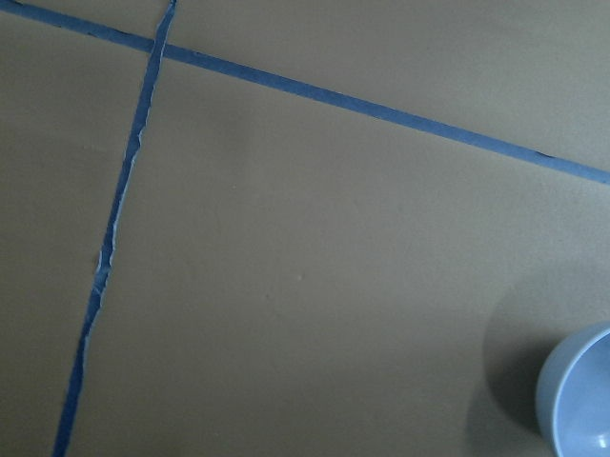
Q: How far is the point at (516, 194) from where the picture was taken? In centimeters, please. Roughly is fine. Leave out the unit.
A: 35
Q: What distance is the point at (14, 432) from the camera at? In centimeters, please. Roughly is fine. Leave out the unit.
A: 32
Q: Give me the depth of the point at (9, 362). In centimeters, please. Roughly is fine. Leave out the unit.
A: 32
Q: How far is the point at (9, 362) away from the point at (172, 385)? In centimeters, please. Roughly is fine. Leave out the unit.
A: 12
